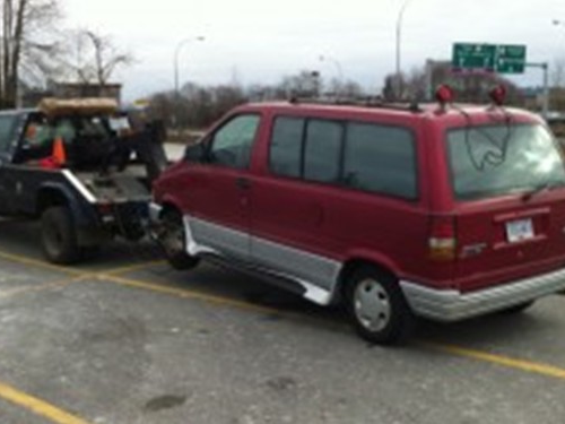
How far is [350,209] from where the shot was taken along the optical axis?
6.80m

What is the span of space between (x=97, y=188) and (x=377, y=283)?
463 centimetres

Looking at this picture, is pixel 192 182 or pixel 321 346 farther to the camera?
pixel 192 182

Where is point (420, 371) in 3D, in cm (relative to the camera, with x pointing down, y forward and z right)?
(105, 628, 92)

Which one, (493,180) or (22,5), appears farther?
(22,5)

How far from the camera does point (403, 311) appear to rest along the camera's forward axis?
6608 millimetres

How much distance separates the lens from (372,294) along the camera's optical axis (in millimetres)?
6798

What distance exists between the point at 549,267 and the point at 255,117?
2670 mm

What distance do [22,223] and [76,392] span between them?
858 centimetres

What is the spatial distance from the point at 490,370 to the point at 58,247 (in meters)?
5.67

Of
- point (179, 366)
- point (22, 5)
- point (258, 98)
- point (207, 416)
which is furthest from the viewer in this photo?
point (258, 98)

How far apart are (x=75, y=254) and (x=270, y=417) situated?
5345 millimetres

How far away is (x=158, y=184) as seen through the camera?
9132 mm

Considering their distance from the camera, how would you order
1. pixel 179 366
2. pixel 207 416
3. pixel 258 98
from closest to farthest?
pixel 207 416 < pixel 179 366 < pixel 258 98

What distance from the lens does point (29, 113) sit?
36.6 feet

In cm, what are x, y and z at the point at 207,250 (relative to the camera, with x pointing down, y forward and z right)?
(34, 847, -67)

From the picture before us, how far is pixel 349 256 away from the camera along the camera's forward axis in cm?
682

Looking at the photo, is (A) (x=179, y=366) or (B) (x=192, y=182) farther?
(B) (x=192, y=182)

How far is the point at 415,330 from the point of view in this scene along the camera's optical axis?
7.09 metres

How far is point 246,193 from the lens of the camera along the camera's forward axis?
7.82 metres

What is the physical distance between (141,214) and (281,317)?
292 cm

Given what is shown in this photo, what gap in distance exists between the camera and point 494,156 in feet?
21.9

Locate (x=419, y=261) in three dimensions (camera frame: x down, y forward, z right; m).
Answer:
(0.33, 6.33, 0.92)
